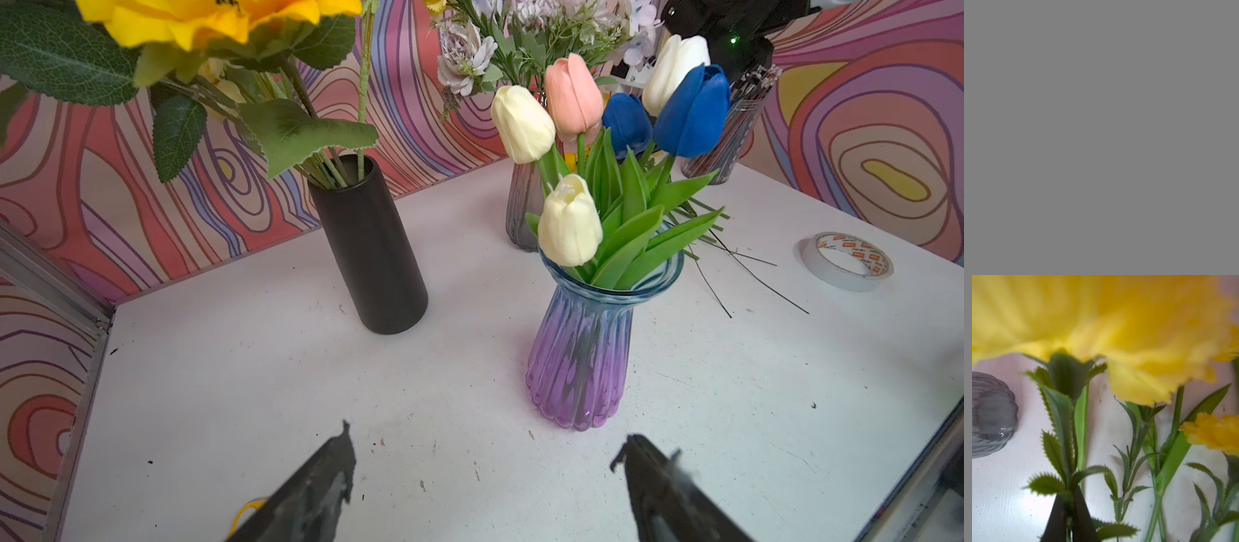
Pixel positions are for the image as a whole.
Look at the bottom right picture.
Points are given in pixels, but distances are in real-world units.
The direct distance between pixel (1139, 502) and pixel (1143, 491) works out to 12 millimeters.
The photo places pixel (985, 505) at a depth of 192 millimeters.
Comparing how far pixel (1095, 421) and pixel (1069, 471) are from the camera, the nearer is pixel (1069, 471).
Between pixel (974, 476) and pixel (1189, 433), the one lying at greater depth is pixel (974, 476).
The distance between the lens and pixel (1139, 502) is 171 millimeters.
